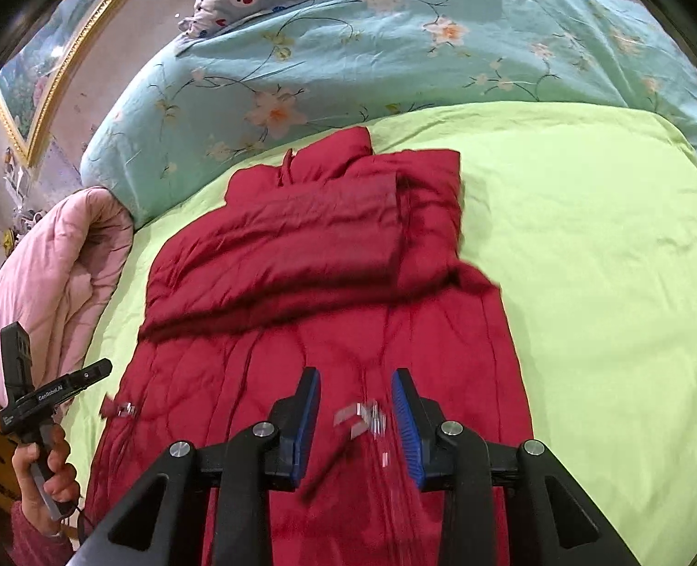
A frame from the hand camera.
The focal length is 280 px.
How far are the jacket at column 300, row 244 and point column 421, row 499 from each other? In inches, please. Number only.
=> 8.3
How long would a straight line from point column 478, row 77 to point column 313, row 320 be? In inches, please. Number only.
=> 17.7
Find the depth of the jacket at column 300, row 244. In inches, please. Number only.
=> 9.5
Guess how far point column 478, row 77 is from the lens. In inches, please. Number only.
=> 13.2
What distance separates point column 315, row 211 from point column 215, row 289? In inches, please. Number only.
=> 5.0
